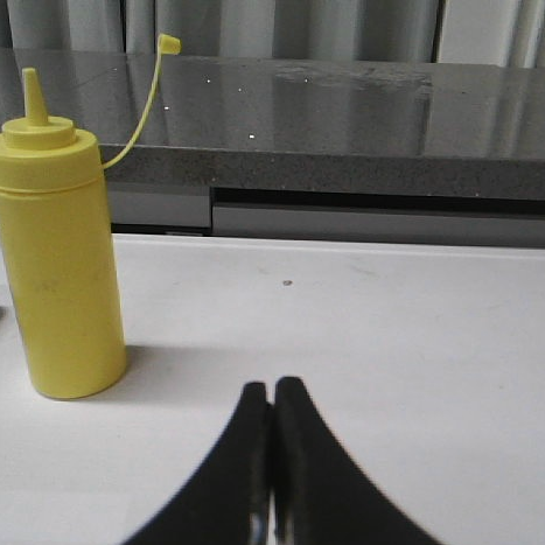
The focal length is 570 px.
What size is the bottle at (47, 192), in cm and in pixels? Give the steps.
Physical size ≈ 19.9 cm
Opposite edges: (23, 70), (88, 395)
Size in pixels = √((88 − 23)² + (395 − 70)²) = 331 px
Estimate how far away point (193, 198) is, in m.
0.59
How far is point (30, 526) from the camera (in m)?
0.29
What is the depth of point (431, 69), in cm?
100.8
